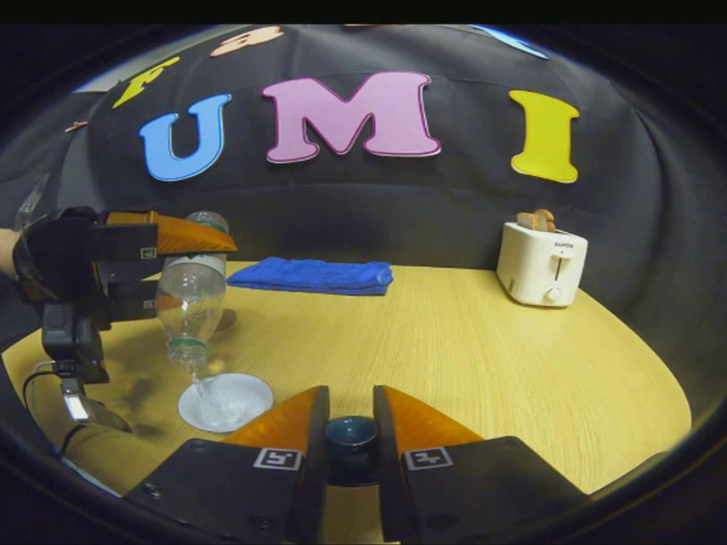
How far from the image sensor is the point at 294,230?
645 mm

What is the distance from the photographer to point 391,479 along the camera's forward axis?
0.058m

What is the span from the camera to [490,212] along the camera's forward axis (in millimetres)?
557

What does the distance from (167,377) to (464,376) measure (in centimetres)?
38.4

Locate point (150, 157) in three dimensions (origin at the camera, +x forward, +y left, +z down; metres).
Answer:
(0.544, 0.611, -0.402)

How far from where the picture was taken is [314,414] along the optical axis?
101 mm

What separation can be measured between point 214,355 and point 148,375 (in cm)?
11.1

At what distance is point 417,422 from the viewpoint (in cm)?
9.4

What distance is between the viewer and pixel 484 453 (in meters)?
0.061

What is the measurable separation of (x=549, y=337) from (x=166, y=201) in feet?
3.215

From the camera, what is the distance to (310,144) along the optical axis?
1.757 feet

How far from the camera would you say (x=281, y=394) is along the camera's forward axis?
0.260 meters

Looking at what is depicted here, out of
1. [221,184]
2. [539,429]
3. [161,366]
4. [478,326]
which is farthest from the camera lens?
[221,184]

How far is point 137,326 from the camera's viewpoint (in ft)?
1.273

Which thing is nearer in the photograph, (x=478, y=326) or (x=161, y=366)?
(x=161, y=366)

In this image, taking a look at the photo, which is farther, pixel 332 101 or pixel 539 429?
pixel 332 101

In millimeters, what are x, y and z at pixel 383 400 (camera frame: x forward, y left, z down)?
(117, -11, 70)

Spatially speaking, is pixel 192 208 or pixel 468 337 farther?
pixel 192 208

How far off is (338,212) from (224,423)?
53.4 cm

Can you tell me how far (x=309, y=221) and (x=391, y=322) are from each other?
0.357 metres

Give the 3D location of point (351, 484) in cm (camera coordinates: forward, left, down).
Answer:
(8.0, 0.4, 9.9)

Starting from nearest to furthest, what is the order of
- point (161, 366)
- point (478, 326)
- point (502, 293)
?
point (161, 366) < point (478, 326) < point (502, 293)

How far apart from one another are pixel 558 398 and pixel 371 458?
0.263 m
